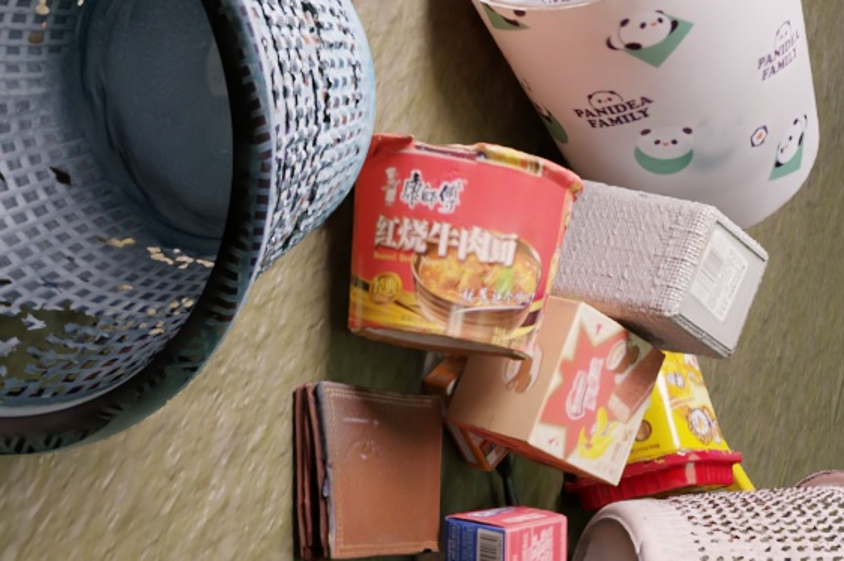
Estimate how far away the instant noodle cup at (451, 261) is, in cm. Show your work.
Edge pixels: (353, 190), (582, 190)
Physical span ≈ 13.2 cm
Apparent span = 582 − 353 = 229 px
Focal length ≈ 1380 px
Depth = focal length × physical span / apparent span = 1380 × 13.2 / 229 = 79.5 cm
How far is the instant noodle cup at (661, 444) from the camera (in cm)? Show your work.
Edge pixels: (565, 485), (750, 485)
Physical span ≈ 14.0 cm
Apparent span = 750 − 565 = 185 px
Depth = focal length × physical span / apparent span = 1380 × 14.0 / 185 = 104.4 cm
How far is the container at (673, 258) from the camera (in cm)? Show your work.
Edge pixels: (564, 236), (754, 299)
Physical span ≈ 12.9 cm
Apparent span = √((754 − 564)² + (299 − 236)²) = 200 px
Depth = focal length × physical span / apparent span = 1380 × 12.9 / 200 = 89.0 cm
